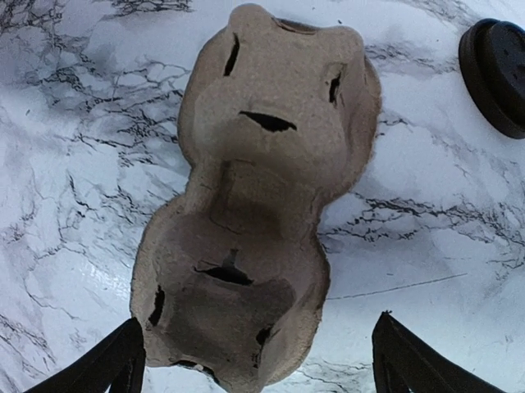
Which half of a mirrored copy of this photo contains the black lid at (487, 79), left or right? left
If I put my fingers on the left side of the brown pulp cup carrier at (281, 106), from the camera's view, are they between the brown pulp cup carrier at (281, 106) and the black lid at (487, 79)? no
